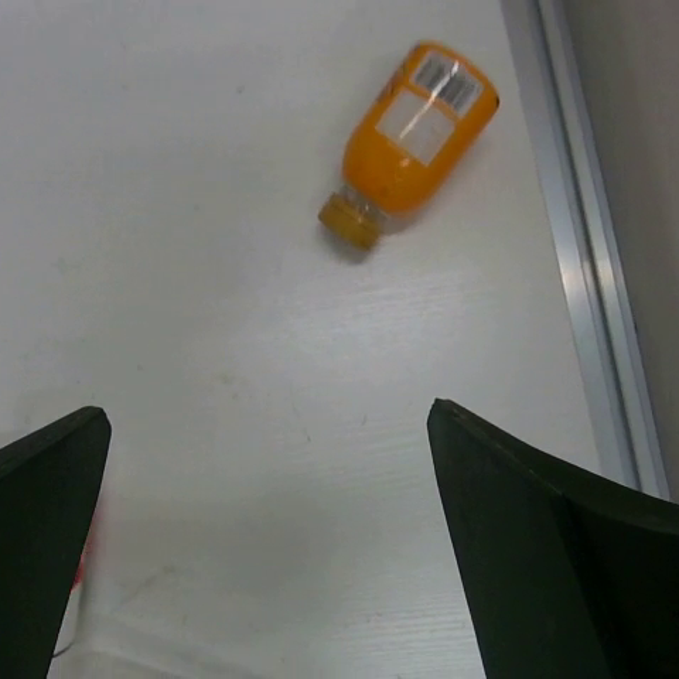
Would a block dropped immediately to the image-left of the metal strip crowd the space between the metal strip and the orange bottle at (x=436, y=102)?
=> Yes
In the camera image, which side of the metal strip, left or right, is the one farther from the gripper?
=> Right
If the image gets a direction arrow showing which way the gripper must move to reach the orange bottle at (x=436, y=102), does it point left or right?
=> Right
